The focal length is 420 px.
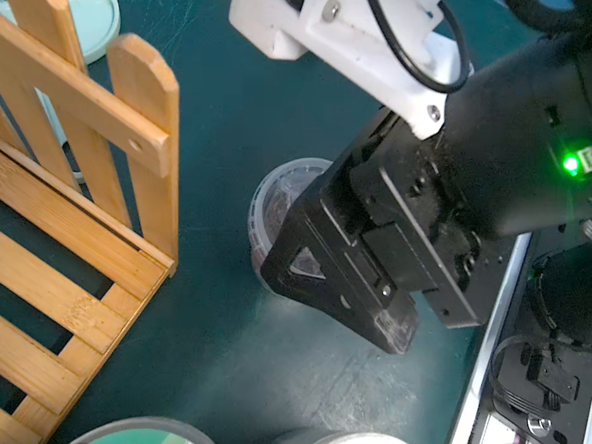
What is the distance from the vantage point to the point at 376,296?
0.150m

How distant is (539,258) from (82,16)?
1.180ft

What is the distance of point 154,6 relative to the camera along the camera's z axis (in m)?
0.313

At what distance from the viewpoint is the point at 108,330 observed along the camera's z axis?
219 millimetres

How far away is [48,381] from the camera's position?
0.206 meters

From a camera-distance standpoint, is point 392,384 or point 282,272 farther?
point 392,384

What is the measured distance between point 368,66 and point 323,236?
55mm

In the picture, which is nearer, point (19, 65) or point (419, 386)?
point (19, 65)

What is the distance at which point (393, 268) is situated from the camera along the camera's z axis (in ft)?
0.484

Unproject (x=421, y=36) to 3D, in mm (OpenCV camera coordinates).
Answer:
(41, -57, 139)

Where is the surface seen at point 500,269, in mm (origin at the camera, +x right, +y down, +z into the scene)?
(74, 16, 154)

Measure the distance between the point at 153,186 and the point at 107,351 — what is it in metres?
0.100

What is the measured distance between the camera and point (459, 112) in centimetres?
14.1

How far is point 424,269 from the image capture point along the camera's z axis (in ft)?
0.459

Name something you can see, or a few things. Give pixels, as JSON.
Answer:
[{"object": "tub", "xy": [288, 189]}]

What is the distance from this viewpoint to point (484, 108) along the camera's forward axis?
13.3 centimetres

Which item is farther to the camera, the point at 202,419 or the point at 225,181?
the point at 225,181

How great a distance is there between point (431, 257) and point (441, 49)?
0.066m
